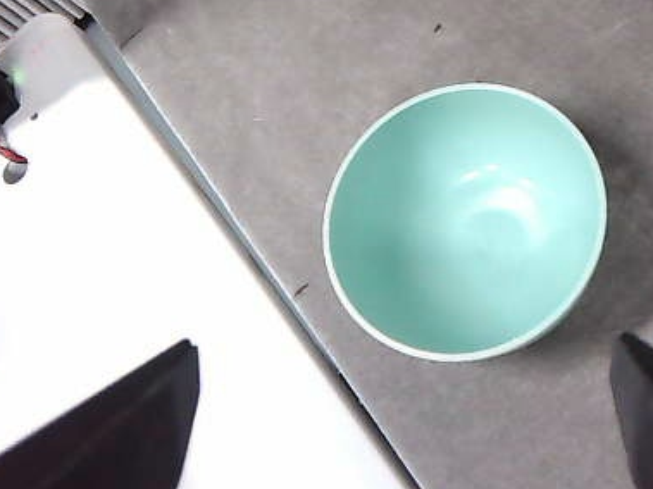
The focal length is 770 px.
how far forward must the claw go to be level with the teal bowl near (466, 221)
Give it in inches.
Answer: Roughly 9.3 in
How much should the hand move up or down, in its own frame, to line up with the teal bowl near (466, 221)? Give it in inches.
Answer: Down by 3.3 in
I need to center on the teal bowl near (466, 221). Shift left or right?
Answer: Right
